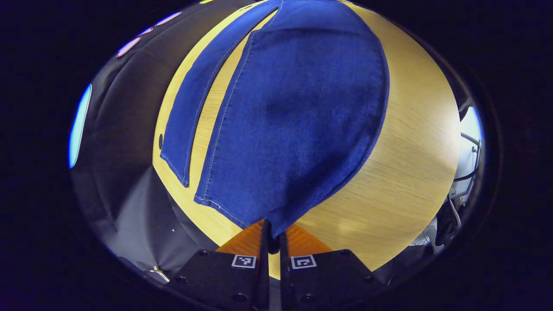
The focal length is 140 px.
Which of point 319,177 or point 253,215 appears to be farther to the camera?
point 253,215

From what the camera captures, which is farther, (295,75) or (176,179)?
(176,179)

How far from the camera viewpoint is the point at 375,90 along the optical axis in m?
0.079

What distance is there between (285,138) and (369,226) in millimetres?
121

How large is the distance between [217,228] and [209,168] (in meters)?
0.115

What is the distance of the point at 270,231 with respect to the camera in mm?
113

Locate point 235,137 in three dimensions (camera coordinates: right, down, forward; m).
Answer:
(-0.045, -0.026, 0.149)

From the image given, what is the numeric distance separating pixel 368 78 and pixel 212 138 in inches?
7.64

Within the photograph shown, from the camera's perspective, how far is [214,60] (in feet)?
0.606

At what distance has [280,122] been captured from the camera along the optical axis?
0.123 meters

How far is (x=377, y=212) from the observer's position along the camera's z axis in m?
0.085

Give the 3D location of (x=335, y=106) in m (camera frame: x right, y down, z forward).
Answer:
(0.048, -0.047, 0.099)

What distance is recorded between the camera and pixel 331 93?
0.099 meters

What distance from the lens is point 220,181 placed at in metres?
0.163

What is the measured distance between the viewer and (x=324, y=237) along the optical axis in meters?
0.109

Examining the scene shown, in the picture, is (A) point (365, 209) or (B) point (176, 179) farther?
(B) point (176, 179)

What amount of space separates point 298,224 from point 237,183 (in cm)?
8.3
